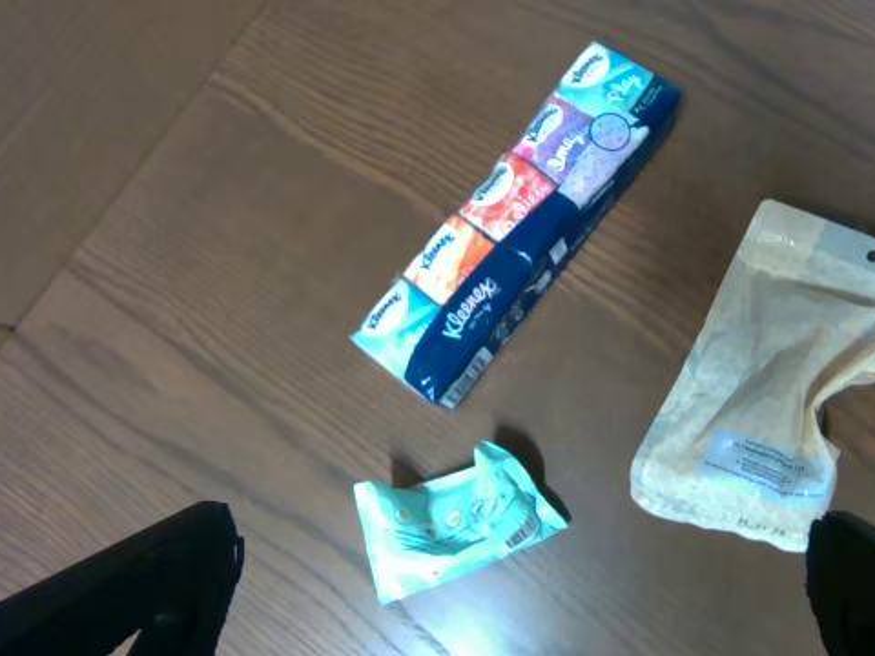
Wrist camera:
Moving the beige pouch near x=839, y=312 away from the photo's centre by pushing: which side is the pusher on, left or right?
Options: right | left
left
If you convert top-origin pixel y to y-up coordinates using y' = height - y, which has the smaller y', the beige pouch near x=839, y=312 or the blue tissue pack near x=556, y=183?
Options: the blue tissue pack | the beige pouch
the beige pouch
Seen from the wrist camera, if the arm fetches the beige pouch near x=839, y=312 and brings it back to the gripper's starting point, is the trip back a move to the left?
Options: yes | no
yes
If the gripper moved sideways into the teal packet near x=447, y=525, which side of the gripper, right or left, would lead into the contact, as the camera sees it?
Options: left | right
left
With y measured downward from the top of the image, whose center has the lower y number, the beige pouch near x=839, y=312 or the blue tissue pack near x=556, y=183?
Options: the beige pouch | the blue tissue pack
the blue tissue pack
